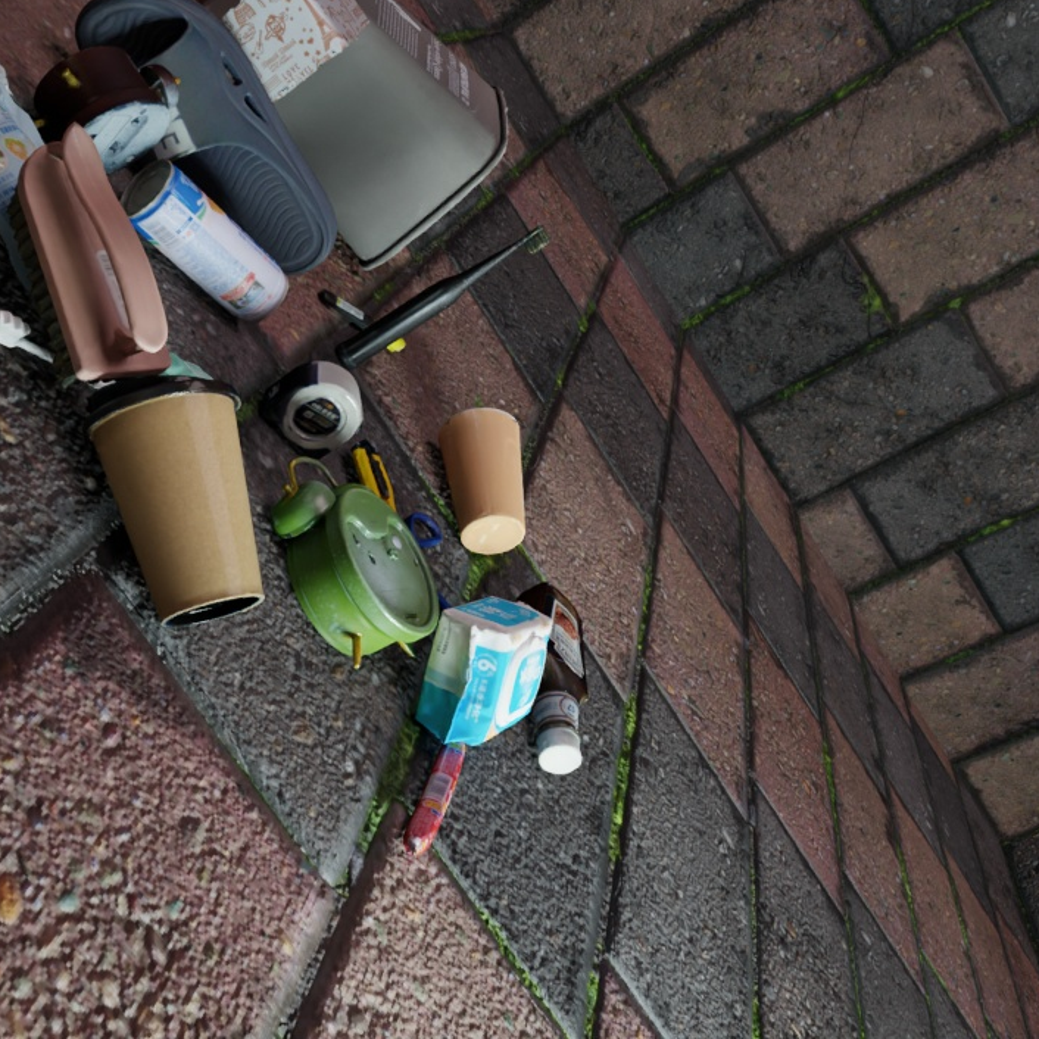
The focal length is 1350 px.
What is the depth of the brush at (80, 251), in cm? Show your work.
Edge pixels: (67, 128), (155, 375)
Physical span across the line of sight ≈ 15.1 cm
Span in the image = √((155 - 67)² + (375 - 128)²) = 262 px
Distance = focal length · physical span / span in the image = 1350 · 15.1 / 262 = 77.8 cm
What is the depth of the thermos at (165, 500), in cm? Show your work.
Edge pixels: (158, 376), (192, 623)
Physical span across the line of sight ≈ 14.4 cm
Span in the image = √((192 - 158)² + (623 - 376)²) = 249 px
Distance = focal length · physical span / span in the image = 1350 · 14.4 / 249 = 78.1 cm
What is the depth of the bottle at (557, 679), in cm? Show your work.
Edge pixels: (545, 583), (564, 776)
Physical span across the line of sight ≈ 17.1 cm
Span in the image = √((564 - 545)² + (776 - 583)²) = 194 px
Distance = focal length · physical span / span in the image = 1350 · 17.1 / 194 = 119.0 cm
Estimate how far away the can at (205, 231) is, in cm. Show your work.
Edge pixels: (133, 177), (273, 310)
Physical span across the line of sight ≈ 14.4 cm
Span in the image = √((273 - 133)² + (310 - 177)²) = 193 px
Distance = focal length · physical span / span in the image = 1350 · 14.4 / 193 = 100.7 cm
